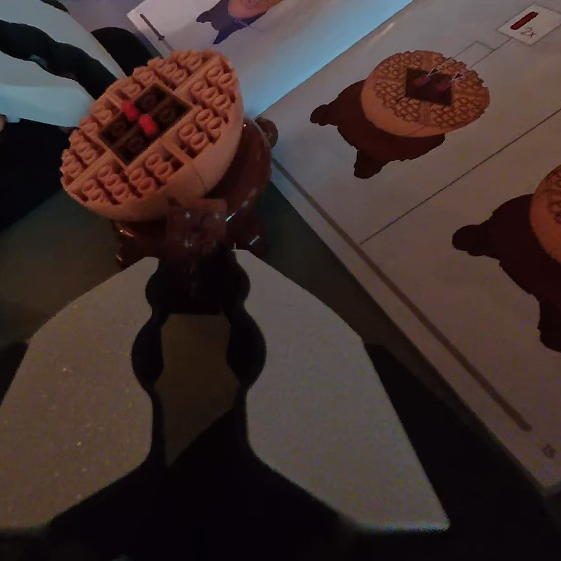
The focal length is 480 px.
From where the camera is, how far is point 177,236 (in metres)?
0.13

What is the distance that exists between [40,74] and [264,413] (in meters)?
0.21

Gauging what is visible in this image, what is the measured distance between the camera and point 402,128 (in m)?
0.21

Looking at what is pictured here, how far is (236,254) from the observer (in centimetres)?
12.6

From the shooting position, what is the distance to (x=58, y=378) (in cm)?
7.9

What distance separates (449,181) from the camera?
0.19 m

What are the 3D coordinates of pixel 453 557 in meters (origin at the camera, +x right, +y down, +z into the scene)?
(0.021, 0.034, 0.063)

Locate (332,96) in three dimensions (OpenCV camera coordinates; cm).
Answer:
(2.1, -8.6, 23.7)

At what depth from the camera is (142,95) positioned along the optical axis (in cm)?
19.3

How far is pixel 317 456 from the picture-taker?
2.86 inches

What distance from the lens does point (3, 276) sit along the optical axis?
0.26 meters

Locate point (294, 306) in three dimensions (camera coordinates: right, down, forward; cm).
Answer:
(0.2, 0.6, 10.6)

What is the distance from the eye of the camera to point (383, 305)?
17.5 centimetres
